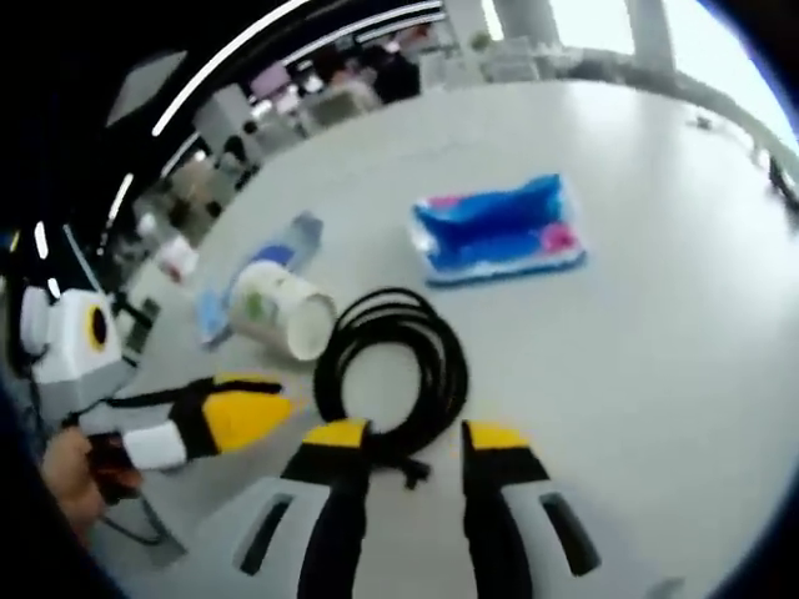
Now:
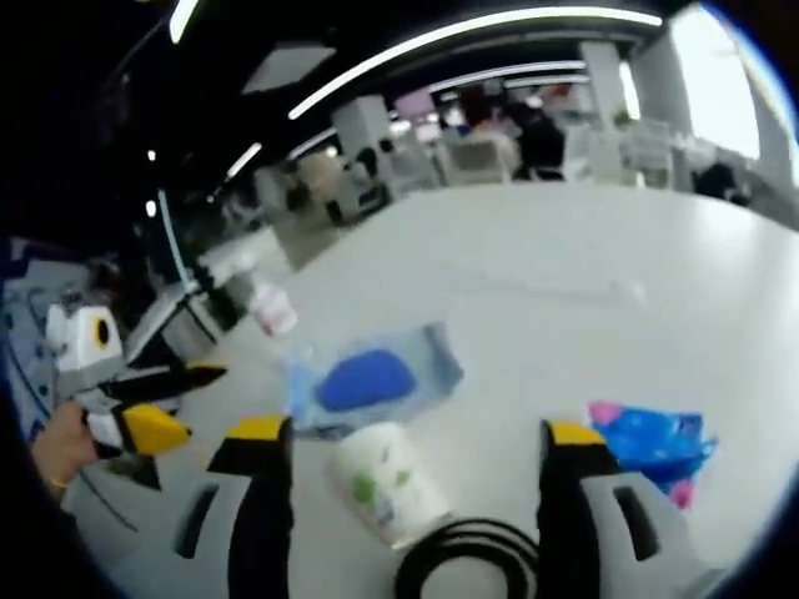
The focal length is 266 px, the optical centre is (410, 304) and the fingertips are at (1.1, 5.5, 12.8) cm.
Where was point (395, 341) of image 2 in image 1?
[275, 239]
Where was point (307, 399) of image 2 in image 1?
[217, 311]
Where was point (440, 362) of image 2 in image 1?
[307, 229]
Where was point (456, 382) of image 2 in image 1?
[320, 233]
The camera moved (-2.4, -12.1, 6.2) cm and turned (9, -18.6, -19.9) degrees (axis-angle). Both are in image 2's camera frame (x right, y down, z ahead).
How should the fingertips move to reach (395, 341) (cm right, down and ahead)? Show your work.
In image 1: (275, 239)
Lens distortion: too large to triangulate
Depth ≈ 32.5 cm
Right of the camera = (x - centre x) × depth / focal length = (395 - 410) × 32.5 / 266 = -1.8 cm
Down from the camera = (y - centre y) × depth / focal length = (341 - 304) × 32.5 / 266 = 4.5 cm
From the fingertips = (right, down, depth) - fingertips = (-1.8, 4.5, 32.5) - (1.1, 5.5, 12.8) = (-2.9, -1.0, 19.7) cm
Between the fingers? no
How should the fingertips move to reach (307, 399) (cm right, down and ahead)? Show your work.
In image 1: (217, 311)
Lens distortion: too large to triangulate
Depth ≈ 28.3 cm
Right of the camera ≈ -12.2 cm
Down from the camera ≈ 11.3 cm
From the fingertips = (right, down, depth) - fingertips = (-12.2, 11.3, 28.3) - (1.1, 5.5, 12.8) = (-13.3, 5.8, 15.5) cm
Between the fingers? no
